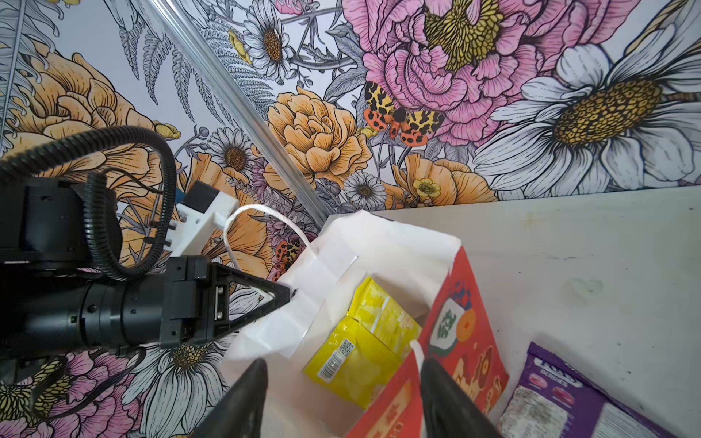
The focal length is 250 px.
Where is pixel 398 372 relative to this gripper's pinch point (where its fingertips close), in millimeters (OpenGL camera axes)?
(33, -25, -46)

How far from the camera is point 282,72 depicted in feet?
1.676

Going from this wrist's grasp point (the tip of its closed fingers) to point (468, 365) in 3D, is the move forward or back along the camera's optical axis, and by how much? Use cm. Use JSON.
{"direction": "forward", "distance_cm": 12.5}

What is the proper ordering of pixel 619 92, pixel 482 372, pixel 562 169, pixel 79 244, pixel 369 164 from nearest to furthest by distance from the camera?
pixel 79 244 → pixel 482 372 → pixel 619 92 → pixel 562 169 → pixel 369 164

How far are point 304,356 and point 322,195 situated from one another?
54.5 cm

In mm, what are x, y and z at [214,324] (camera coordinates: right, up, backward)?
(-112, -75, -214)

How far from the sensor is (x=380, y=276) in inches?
12.18

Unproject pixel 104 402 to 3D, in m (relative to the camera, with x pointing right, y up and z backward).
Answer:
(-0.412, -0.274, -0.422)

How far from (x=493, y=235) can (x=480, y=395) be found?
11.34 inches

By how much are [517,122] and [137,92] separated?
2.220 ft

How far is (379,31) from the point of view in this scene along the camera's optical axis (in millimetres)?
385

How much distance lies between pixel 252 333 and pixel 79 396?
409 mm

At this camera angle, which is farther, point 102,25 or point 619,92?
point 102,25

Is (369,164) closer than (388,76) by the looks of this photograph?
No

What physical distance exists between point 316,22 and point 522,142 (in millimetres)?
396

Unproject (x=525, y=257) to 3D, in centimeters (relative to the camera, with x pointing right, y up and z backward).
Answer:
(29.9, -3.9, -40.3)

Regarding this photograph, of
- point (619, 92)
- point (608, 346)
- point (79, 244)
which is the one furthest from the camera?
point (619, 92)

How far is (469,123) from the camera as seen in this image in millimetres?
426

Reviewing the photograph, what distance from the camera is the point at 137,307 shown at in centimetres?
19.3

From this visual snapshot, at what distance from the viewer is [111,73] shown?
1.432 feet

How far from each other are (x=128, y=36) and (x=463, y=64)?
0.591m

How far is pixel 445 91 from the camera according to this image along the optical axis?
40.5cm

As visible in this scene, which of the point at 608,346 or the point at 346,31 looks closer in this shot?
the point at 608,346

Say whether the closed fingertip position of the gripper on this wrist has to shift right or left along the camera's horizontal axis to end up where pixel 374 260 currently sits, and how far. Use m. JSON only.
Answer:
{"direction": "right", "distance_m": 0.038}

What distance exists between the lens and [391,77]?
1.398ft

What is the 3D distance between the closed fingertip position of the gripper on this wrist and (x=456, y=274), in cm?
10.9

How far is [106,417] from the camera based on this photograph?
424mm
